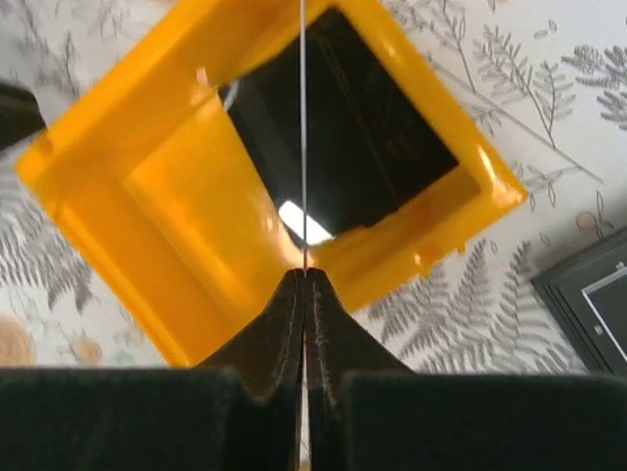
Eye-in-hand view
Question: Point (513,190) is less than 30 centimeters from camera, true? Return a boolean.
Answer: true

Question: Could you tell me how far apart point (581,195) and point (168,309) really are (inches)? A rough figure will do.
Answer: Just about 8 inches.

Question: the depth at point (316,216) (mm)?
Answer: I'd say 243 millimeters.

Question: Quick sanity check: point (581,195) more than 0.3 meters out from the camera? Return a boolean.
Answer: false

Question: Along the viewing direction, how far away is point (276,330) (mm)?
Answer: About 98 millimeters from the camera.

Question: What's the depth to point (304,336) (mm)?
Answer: The depth is 96 millimeters.

